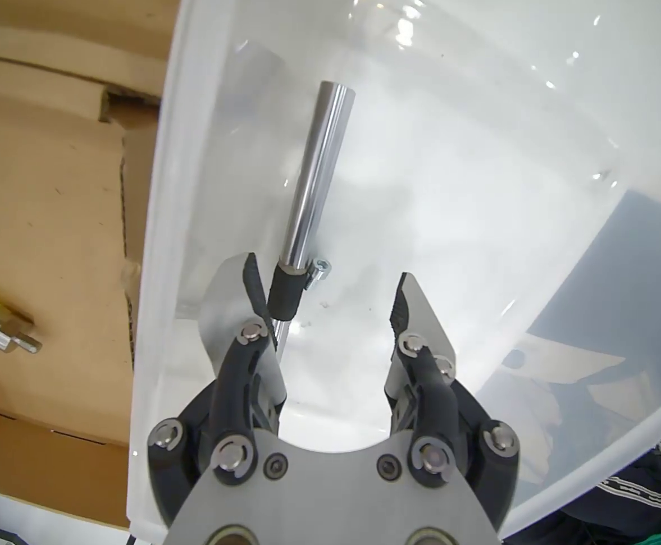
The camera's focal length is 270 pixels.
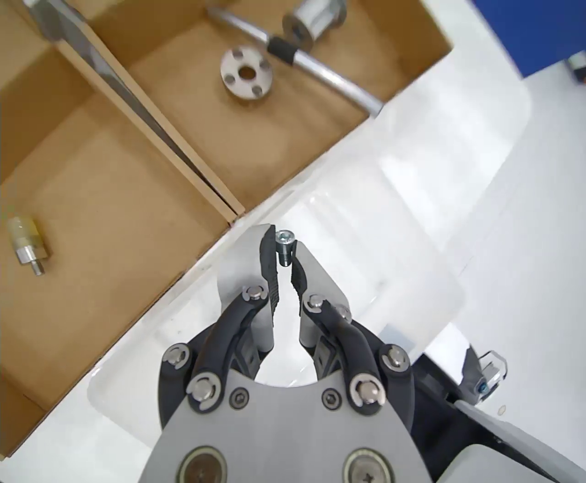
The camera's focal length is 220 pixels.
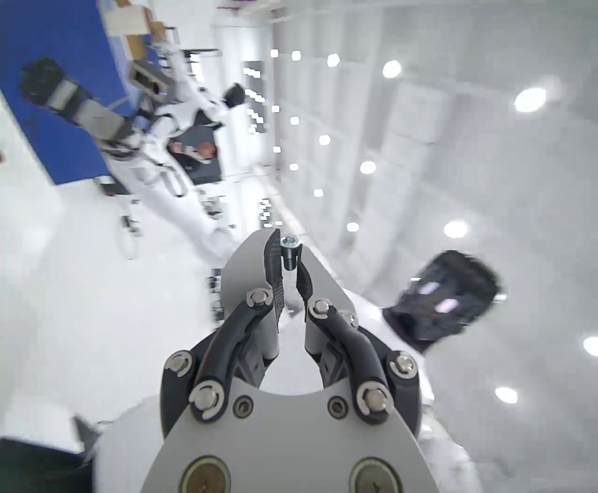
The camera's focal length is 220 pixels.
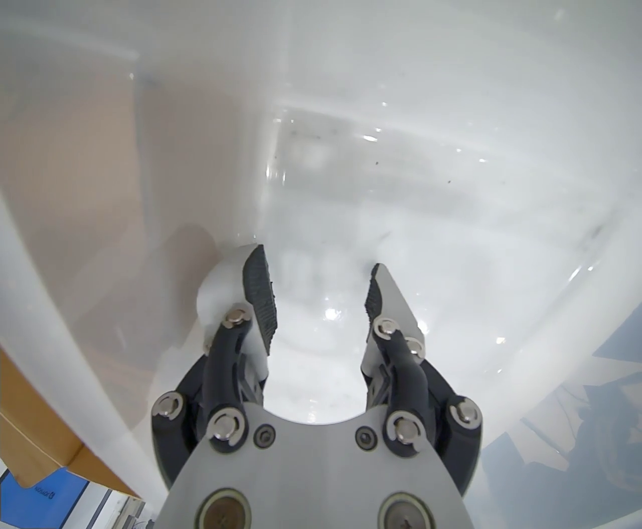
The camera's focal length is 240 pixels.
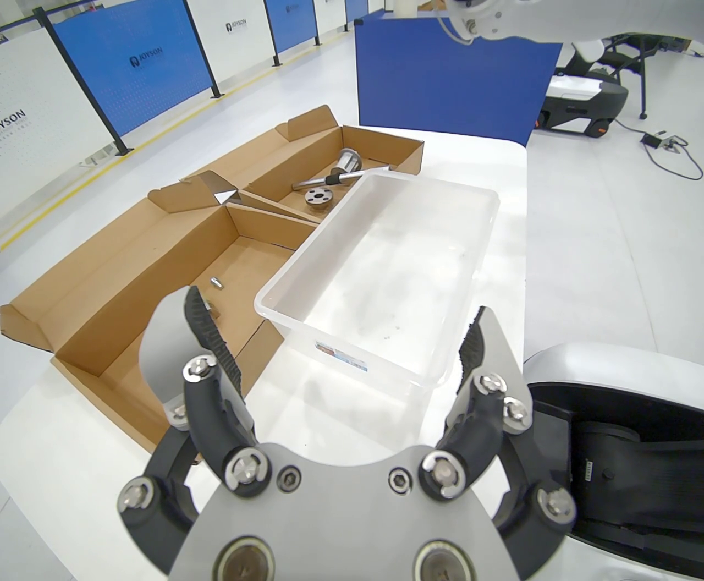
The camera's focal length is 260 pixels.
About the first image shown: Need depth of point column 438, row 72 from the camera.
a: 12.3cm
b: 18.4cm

a: 12.3cm

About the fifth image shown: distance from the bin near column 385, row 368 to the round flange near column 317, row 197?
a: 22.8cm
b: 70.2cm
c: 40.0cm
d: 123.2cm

c: 40.0cm

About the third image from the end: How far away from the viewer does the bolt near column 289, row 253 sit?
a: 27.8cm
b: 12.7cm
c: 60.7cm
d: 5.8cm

b: 12.7cm

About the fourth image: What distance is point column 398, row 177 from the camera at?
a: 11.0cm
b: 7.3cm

a: 11.0cm

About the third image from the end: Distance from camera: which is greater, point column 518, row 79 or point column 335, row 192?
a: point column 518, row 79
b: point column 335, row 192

b: point column 335, row 192

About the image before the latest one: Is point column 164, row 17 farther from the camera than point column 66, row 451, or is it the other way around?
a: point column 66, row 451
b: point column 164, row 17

a: point column 66, row 451

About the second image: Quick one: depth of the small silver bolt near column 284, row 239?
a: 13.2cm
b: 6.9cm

a: 13.2cm

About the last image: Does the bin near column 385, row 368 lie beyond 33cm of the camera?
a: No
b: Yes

a: No

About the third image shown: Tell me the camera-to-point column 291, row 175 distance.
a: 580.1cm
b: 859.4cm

b: 859.4cm

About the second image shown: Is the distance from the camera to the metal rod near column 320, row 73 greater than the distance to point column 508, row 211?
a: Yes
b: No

b: No

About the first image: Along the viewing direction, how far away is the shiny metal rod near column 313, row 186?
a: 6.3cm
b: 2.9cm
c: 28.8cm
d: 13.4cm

d: 13.4cm

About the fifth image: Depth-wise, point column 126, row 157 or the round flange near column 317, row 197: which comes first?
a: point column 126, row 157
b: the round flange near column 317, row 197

b: the round flange near column 317, row 197

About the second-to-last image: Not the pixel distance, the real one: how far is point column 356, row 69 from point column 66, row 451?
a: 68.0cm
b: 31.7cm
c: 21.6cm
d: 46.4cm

d: 46.4cm

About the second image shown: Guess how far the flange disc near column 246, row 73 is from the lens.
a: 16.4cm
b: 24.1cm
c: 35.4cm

b: 24.1cm

